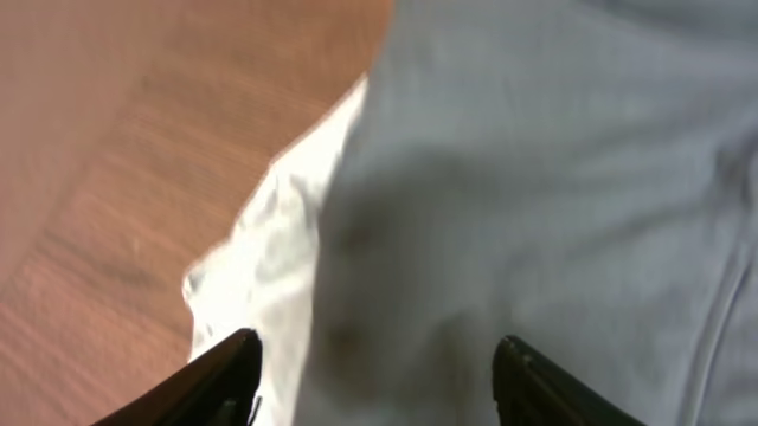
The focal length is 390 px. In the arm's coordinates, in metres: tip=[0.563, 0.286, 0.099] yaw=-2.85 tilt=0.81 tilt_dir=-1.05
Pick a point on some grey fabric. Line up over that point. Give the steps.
Grey fabric: pixel (538, 214)
Spot straight below the gripper: (422, 346)
Offset right in the image ≈ 0.059 m
Offset up in the image ≈ 0.062 m
Image right, in the arm's axes = (cos(yaw), sin(yaw)) = (cos(-2.85), sin(-2.85)) = (-0.958, -0.287)
Image up, in the arm's axes = (-sin(yaw), cos(yaw)) = (0.287, -0.958)
Move = offset right · image right + offset up · image up = 0.059 · (-0.958, -0.287) + 0.062 · (0.287, -0.958) = (-0.039, -0.076) m
Goal = tip + move = (0.563, 0.286) + (-0.039, -0.076) = (0.524, 0.210) m
Distance to move = √((-0.039)² + (-0.076)²) = 0.085 m
Already lined up (within 0.02 m)? 0.085 ≥ 0.02, so no
